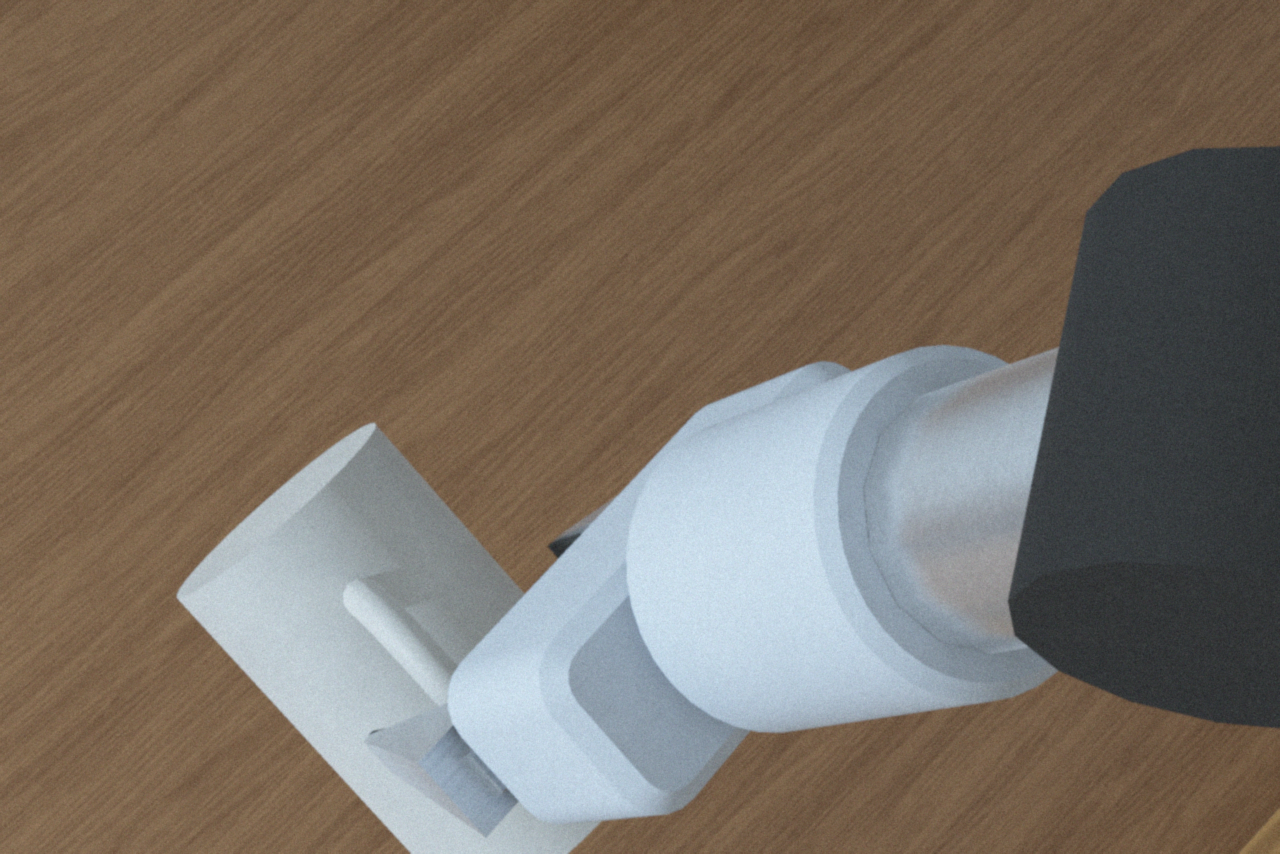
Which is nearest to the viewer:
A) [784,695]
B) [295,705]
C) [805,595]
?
[805,595]

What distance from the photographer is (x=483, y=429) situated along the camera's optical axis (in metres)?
1.653

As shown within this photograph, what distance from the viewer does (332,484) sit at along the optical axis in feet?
1.943

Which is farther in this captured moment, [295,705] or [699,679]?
[295,705]

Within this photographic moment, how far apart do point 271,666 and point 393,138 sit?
46.68 inches

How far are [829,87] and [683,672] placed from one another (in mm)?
1354

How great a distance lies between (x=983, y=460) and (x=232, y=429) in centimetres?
132.6

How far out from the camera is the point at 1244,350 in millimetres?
327

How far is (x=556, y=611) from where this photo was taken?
47.4cm

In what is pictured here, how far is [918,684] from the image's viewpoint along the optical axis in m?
0.405

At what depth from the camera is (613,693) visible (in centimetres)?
45.7

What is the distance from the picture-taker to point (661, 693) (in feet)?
1.516

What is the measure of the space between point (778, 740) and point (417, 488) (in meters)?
0.978

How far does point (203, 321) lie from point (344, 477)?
44.27 inches

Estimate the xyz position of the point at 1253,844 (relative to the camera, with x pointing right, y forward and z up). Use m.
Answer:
(0.214, 0.814, -0.146)

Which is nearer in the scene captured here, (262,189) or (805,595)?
(805,595)

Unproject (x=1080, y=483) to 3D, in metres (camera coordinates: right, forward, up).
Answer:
(0.063, 0.333, -0.008)

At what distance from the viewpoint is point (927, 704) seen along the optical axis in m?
0.416

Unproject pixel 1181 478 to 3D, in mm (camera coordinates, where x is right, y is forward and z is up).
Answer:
(75, 322, -7)

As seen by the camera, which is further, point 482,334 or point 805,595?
point 482,334

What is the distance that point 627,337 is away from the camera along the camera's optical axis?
1.682 meters

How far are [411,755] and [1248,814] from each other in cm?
113.6

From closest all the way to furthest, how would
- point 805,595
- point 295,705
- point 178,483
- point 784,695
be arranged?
point 805,595 → point 784,695 → point 295,705 → point 178,483
